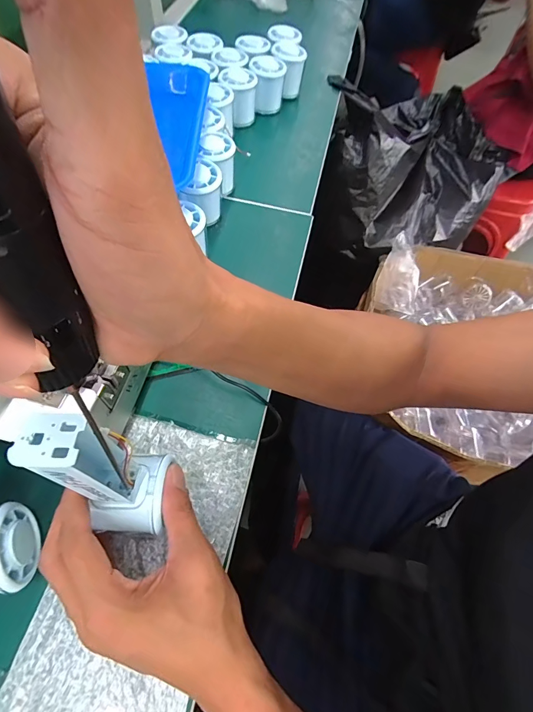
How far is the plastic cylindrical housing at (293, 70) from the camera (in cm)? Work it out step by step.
Edge pixels: (282, 40), (296, 98)
Real span: about 9.8 cm
Span in the image = sqrt((296 - 282)^2 + (98 - 40)^2) = 60 px
Focal length: about 360 px
Depth = focal length * real span / span in the image = 360 * 9.8 / 60 = 58.8 cm
